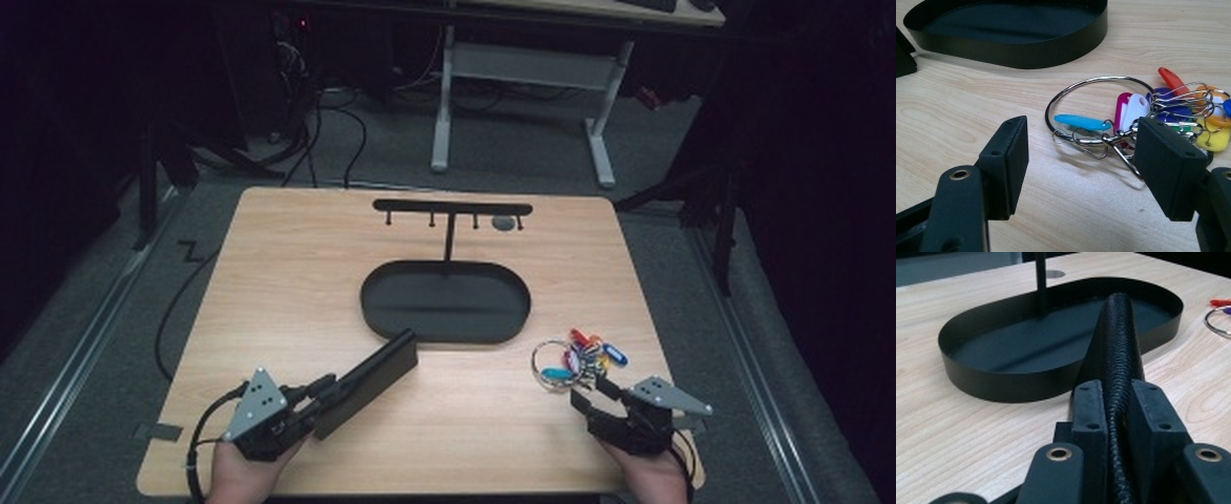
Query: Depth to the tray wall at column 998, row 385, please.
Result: about 0.254 m
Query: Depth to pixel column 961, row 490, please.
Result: about 0.197 m
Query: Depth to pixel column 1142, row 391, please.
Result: about 0.096 m
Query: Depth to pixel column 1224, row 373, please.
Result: about 0.301 m
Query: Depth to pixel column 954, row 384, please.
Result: about 0.284 m
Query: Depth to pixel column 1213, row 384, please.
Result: about 0.285 m
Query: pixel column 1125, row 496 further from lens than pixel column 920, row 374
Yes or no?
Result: no
